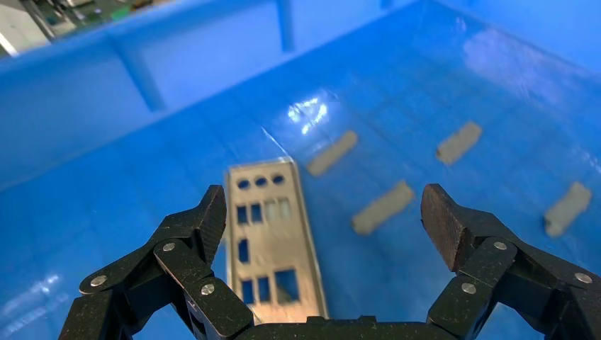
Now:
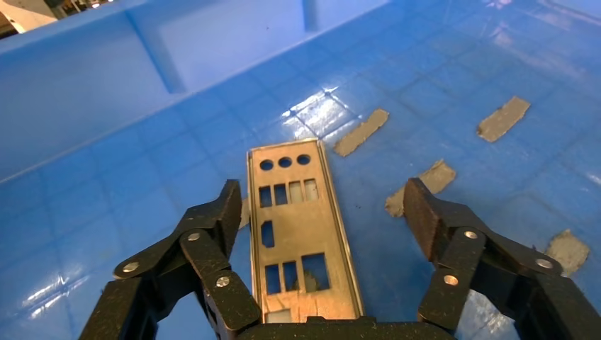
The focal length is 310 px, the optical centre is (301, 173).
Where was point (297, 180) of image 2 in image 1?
[272, 199]
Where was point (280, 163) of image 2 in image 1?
[256, 183]
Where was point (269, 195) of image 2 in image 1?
[245, 213]
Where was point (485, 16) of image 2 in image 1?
[448, 44]
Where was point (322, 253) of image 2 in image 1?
[294, 269]
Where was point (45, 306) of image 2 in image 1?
[27, 323]
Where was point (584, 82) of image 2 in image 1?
[529, 110]
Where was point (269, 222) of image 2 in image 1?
[245, 240]
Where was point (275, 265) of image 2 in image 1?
[250, 281]
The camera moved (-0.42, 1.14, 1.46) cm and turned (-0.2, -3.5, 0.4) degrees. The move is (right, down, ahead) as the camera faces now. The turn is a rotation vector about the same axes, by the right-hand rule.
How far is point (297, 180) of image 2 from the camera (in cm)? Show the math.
In image 1: (272, 199)
Lens distortion: small
Without the rotation = (272, 199) rotated by (0.2, 3.5, -0.4) degrees = (291, 198)
Disparity in y = 198 − 180 = 18 px
Pixels from centre = 198 − 173 = 25 px
Depth = (focal length × move down − pixels from centre × move ahead) / disparity = (310 × 1.14 − 25 × 1.46) / 18 = (353.4 − 36.5) / 18 = 316.9 / 18 = 17.6 cm
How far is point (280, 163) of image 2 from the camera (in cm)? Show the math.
In image 1: (256, 183)
Lens distortion: small
Without the rotation = (256, 183) rotated by (0.2, 3.5, -0.4) degrees = (275, 182)
Disparity in y = 182 − 163 = 19 px
Pixels from centre = 182 − 173 = 9 px
Depth = (focal length × move down − pixels from centre × move ahead) / disparity = (310 × 1.14 − 9 × 1.46) / 19 = (353.4 − 13.14) / 19 = 340.26 / 19 = 17.9 cm
